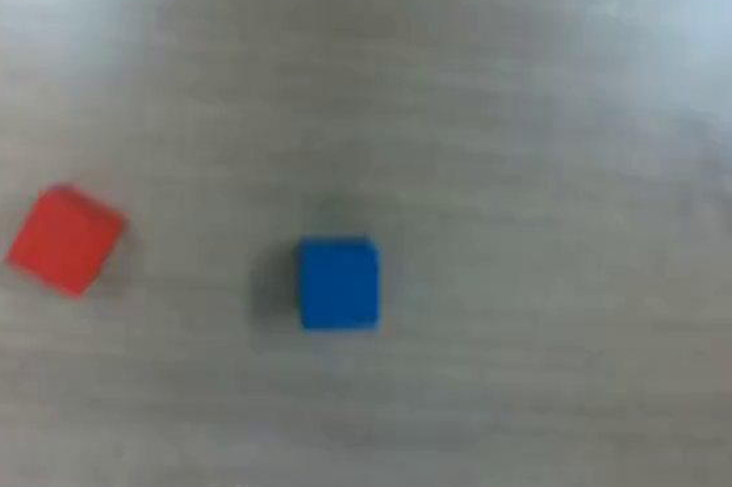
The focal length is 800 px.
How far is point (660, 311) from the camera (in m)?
0.297
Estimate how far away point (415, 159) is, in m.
0.281
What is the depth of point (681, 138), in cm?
28.5
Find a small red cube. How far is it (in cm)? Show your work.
Position in the image: (65, 242)
Edge pixels: (43, 281), (90, 197)
Apparent size = √((90 − 43)² + (281 − 197)²) = 96 px
True size ≈ 3.3 cm
Distance from the camera = focal length × true size ÷ apparent size = 800 × 3.3 ÷ 96 = 27.5 cm
